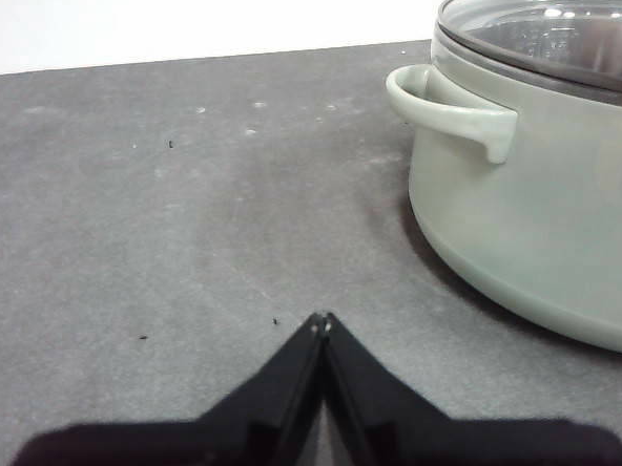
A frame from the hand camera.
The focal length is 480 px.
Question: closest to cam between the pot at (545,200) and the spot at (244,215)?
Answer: The pot at (545,200).

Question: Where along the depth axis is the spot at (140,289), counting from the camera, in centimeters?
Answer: ~29.8 cm.

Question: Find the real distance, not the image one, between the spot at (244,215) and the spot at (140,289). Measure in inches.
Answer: ~3.8 in.

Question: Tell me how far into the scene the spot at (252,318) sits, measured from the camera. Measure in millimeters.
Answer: ~275 mm.

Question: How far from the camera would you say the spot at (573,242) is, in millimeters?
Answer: ~203 mm.

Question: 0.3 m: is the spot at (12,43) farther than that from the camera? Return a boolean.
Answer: True

